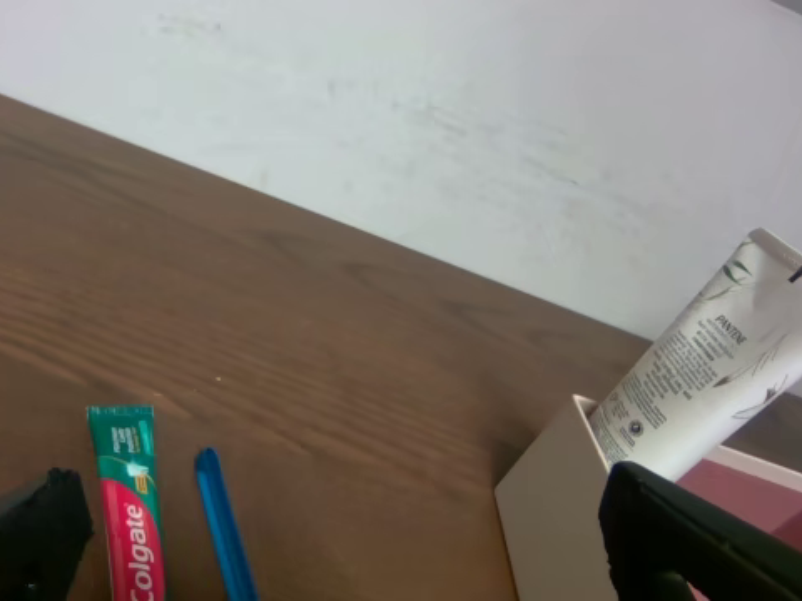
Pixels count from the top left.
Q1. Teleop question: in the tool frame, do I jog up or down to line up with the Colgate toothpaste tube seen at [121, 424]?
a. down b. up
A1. a

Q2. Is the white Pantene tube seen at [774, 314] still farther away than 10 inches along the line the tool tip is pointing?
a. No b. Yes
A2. a

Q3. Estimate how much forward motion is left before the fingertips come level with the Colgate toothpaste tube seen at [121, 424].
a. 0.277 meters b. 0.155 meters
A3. b

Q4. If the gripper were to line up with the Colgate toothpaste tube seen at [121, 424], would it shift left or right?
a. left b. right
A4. a

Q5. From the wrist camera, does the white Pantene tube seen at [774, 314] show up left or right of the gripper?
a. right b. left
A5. a

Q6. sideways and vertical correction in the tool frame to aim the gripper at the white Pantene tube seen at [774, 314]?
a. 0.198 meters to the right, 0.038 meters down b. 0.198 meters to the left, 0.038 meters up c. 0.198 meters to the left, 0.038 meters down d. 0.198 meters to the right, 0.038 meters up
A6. a

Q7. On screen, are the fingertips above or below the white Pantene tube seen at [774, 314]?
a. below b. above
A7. a

